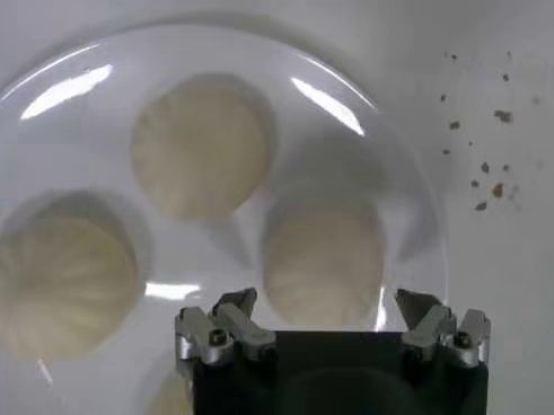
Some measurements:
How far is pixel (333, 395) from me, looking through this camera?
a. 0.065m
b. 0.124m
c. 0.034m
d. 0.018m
b.
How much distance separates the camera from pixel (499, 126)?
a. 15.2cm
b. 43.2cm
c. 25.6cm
c.
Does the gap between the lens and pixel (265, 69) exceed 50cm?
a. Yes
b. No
b.
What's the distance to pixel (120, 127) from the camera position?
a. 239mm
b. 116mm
a.
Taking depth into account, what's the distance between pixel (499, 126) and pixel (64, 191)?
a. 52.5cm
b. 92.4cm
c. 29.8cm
c.
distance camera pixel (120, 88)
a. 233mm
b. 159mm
a.
